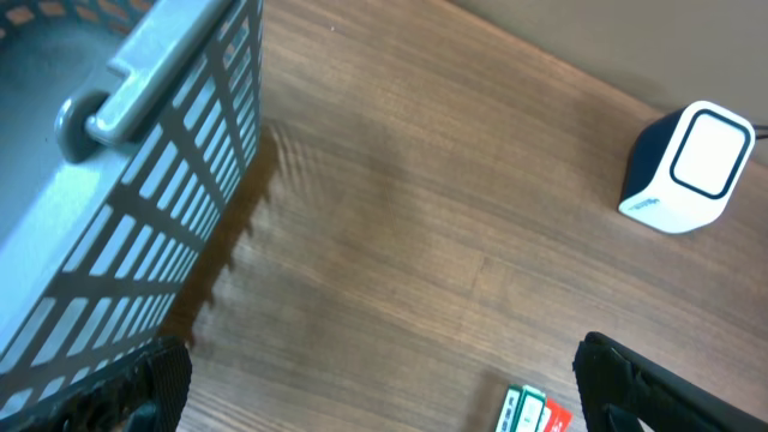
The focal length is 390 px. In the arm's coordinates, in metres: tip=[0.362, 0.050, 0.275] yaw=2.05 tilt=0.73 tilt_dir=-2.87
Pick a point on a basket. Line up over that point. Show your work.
Basket: at (132, 77)
Where the gripper would land: (327, 326)
Gap right in the picture ≈ -0.070 m
Gap up in the picture ≈ 0.073 m
Picture right, in the arm's axes = (cos(yaw), sin(yaw)) = (cos(2.05), sin(2.05)) = (-0.461, 0.887)
Picture up, in the arm's axes = (-sin(yaw), cos(yaw)) = (-0.887, -0.461)
Move = gap right × picture right + gap up × picture up = -0.070 × (-0.461, 0.887) + 0.073 × (-0.887, -0.461) = (-0.032, -0.096) m
Target = tip + move = (0.362, 0.050) + (-0.032, -0.096) = (0.330, -0.046) m
Length of the move = √((-0.032)² + (-0.096)²) = 0.101 m
Lined up before the move (within 0.02 m)? 0.101 ≥ 0.02, so no
